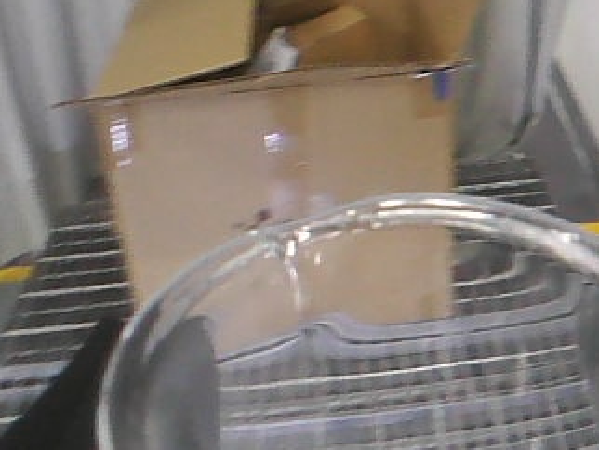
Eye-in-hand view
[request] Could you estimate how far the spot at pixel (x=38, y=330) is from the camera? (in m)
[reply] about 1.632 meters
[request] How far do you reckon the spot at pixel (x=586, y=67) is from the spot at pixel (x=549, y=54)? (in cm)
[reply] about 18.2 centimeters
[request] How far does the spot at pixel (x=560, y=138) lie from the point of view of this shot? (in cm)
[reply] about 199.7 centimeters
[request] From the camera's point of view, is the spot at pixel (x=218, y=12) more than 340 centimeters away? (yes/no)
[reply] no
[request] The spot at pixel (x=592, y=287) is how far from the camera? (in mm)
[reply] about 121 millimeters
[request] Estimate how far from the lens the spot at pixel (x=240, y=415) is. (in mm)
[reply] about 130 millimeters
